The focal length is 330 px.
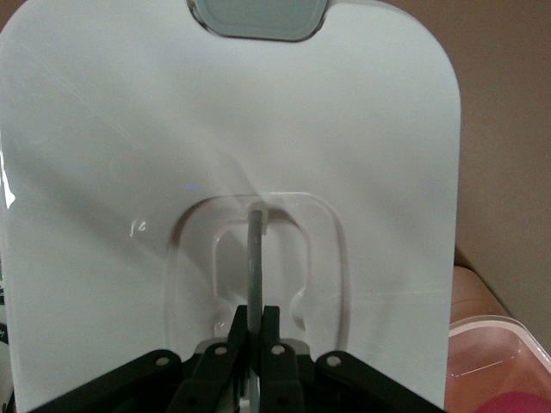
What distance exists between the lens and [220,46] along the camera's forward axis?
155mm

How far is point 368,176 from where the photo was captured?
0.588 feet

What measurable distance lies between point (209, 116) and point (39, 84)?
72 mm

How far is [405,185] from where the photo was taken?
0.18 m

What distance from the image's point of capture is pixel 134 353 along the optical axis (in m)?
0.17

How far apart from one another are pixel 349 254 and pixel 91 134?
14.1 centimetres

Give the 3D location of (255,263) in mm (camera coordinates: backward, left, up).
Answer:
(-155, 11, -25)

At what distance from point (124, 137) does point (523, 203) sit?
21.24 inches

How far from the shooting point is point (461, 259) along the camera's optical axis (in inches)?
21.28

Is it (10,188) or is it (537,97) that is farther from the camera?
(537,97)

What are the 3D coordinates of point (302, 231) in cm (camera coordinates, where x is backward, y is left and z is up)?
(-17.6, -1.3, -1.1)

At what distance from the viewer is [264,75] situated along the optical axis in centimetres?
16.2

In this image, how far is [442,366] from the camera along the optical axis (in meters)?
0.20

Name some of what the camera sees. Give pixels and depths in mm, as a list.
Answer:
- thin handle bar [255, 258]: 156 mm
- box [495, 357]: 436 mm

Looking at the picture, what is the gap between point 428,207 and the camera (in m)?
0.19

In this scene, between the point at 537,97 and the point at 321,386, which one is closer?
the point at 321,386

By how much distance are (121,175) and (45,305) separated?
0.07 m
